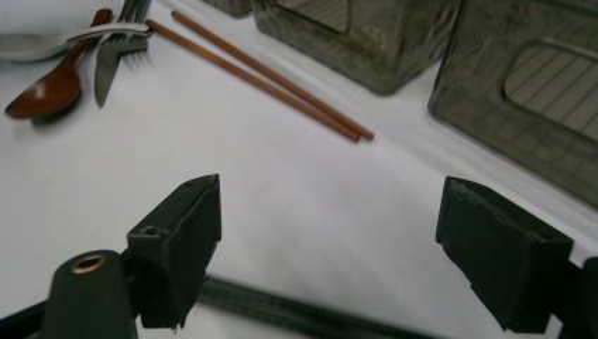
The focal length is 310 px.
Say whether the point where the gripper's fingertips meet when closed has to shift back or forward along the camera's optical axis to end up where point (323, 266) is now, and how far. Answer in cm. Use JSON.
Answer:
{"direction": "forward", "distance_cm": 2.5}

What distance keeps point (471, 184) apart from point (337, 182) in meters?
0.082

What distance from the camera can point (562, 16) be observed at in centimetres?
11.1

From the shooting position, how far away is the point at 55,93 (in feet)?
0.721

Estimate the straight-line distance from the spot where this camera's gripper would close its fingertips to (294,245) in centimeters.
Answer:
4.4

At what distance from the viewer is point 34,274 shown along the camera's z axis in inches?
5.87

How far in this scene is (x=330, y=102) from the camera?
0.204 m

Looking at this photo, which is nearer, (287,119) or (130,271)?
(130,271)

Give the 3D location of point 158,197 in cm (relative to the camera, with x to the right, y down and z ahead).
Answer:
(-7.8, 1.5, 17.1)

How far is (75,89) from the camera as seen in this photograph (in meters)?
0.226

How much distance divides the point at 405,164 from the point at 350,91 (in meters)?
0.070

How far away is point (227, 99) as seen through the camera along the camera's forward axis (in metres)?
0.218

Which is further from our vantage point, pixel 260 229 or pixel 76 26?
pixel 76 26

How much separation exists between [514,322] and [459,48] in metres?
0.126

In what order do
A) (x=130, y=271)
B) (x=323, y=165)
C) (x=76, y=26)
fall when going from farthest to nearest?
1. (x=76, y=26)
2. (x=323, y=165)
3. (x=130, y=271)

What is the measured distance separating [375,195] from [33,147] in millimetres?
228

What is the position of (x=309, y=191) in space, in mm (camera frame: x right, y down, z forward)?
(6, 11, 163)

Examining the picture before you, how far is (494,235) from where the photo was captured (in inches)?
2.89

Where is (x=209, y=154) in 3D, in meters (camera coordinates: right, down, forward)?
(-0.054, -0.010, 0.186)

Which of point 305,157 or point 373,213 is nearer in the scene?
point 373,213

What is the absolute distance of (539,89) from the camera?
186 millimetres

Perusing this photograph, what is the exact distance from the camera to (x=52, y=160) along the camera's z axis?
19.8 cm

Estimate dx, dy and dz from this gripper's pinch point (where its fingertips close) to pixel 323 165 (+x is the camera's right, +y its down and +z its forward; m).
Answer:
(0.005, -0.011, 0.060)

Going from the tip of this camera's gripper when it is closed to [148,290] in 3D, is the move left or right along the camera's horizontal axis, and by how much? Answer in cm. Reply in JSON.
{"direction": "left", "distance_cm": 4.0}

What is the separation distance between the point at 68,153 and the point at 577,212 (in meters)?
0.288

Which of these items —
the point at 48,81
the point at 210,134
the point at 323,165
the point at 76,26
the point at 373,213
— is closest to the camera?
the point at 373,213

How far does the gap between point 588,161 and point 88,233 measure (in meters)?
0.240
